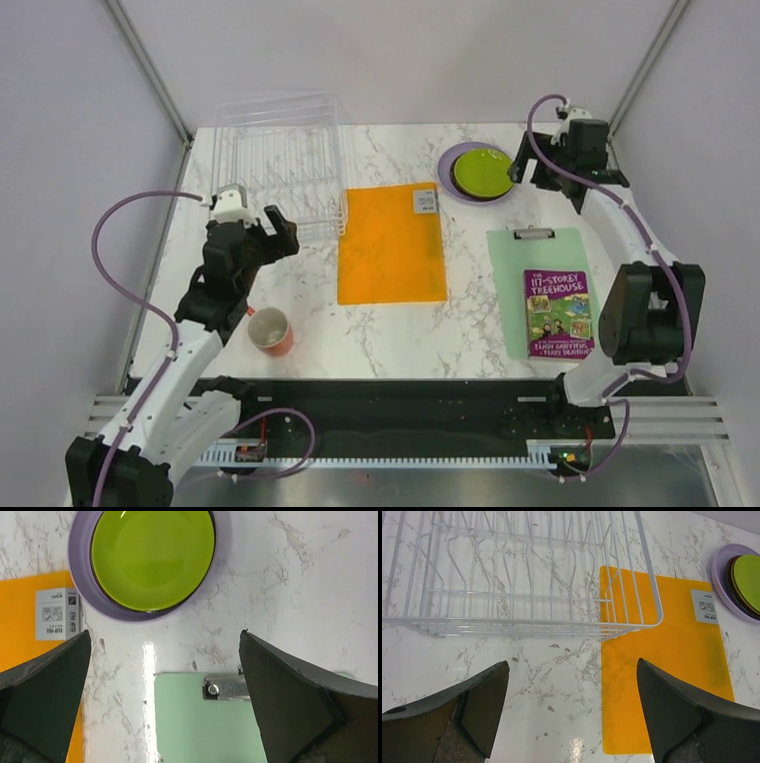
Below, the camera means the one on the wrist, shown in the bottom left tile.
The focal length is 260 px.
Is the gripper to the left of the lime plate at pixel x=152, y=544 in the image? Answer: No
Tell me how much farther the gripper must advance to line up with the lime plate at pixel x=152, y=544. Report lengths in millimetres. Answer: 184mm
